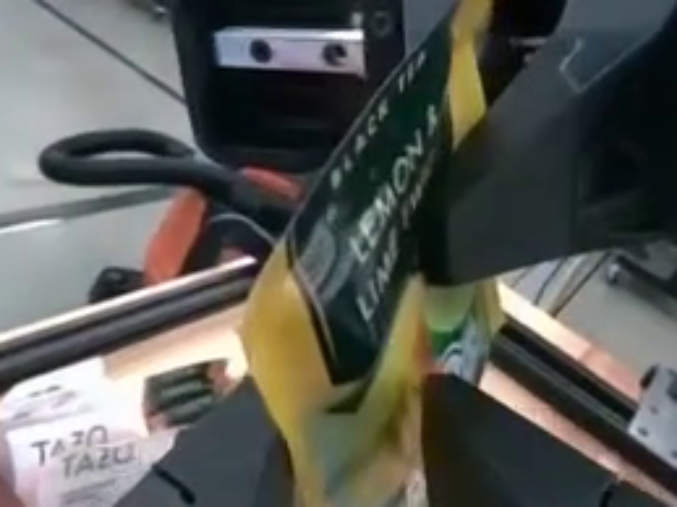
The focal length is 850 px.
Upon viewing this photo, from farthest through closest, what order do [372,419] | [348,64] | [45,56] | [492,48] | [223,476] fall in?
[45,56], [348,64], [492,48], [372,419], [223,476]

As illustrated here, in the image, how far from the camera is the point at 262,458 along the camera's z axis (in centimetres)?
8.0

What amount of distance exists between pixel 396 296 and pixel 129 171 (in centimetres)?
186.1

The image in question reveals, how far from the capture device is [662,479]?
68.6cm

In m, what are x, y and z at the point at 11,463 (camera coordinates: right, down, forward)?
(-0.124, 0.080, 0.313)

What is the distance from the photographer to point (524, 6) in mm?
178

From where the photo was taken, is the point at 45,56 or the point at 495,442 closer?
the point at 495,442

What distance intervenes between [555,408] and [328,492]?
65.4 centimetres

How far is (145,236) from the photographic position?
8.040 ft

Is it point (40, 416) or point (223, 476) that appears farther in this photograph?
point (40, 416)

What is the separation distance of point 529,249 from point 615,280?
3.831 meters

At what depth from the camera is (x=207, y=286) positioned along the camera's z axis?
0.609m

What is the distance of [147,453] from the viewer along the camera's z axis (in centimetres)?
35.3

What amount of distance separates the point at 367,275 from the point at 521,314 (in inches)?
30.52

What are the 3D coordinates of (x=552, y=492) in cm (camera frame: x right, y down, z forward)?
(1.9, 2.1, 7.4)

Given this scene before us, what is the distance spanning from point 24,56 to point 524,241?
341.2 centimetres

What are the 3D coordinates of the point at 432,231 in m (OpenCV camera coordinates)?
(0.013, -0.003, 0.116)

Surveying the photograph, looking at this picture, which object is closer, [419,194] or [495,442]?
[495,442]

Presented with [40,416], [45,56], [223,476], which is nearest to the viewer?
[223,476]

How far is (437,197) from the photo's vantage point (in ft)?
0.384

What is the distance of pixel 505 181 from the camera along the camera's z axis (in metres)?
0.124

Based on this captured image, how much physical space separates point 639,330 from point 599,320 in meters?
0.193

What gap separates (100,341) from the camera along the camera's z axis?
0.505 metres
